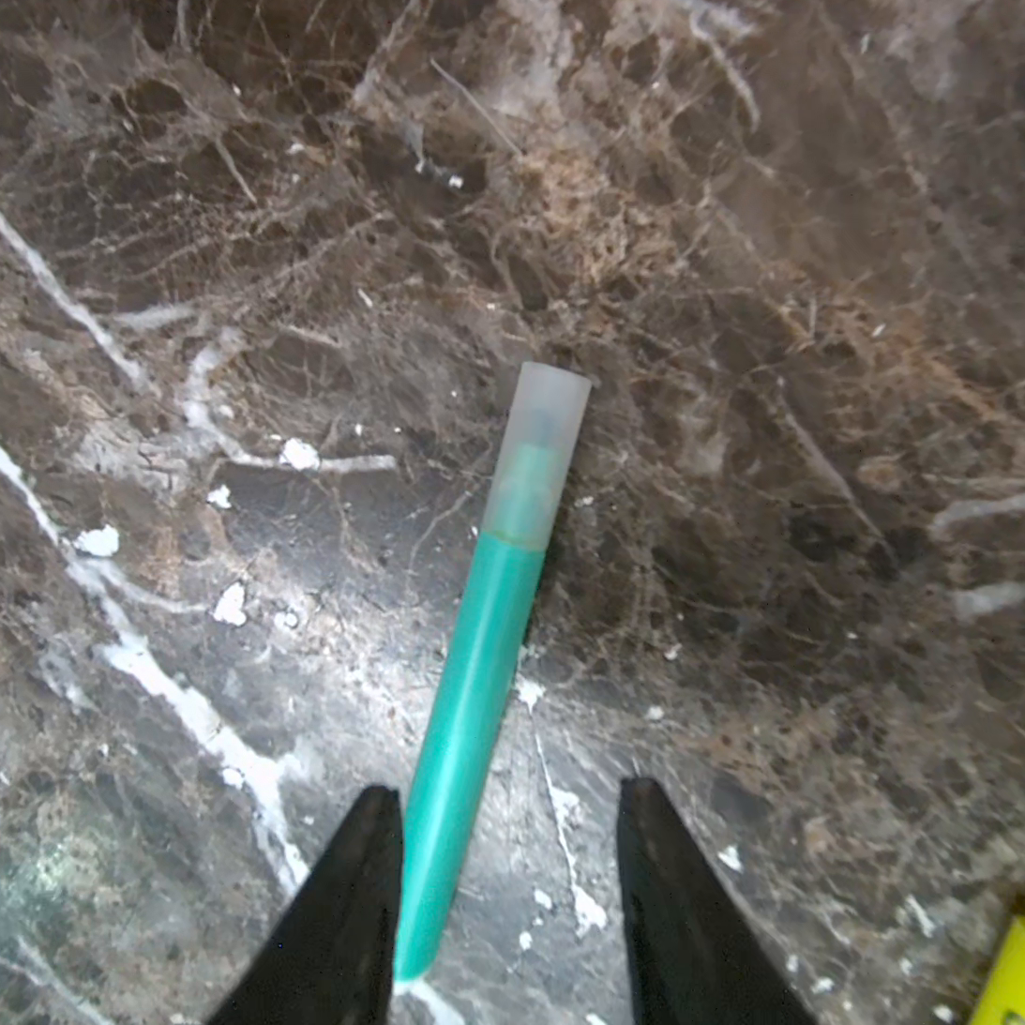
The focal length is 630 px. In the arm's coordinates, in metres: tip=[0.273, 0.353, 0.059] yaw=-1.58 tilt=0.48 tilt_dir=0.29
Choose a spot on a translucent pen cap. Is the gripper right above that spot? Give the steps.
Translucent pen cap: pixel (551, 389)
Where the gripper would land: (545, 696)
Offset right in the image: about 0.002 m
Offset up in the image: about 0.064 m
Image right, in the arm's axes = (cos(yaw), sin(yaw)) = (cos(-1.58), sin(-1.58)) = (-0.009, -1.000)
Image up, in the arm's axes = (-sin(yaw), cos(yaw)) = (1.000, -0.009)
Move = offset right * image right + offset up * image up = 0.002 * (-0.009, -1.000) + 0.064 * (1.000, -0.009) = (0.064, -0.003) m
Goal = tip + move = (0.273, 0.353) + (0.064, -0.003) = (0.337, 0.350) m
Length of the move = sqrt(0.064^2 + (-0.003)^2) = 0.064 m
Lined up (within 0.02 m)? 0.064 >= 0.02, so no
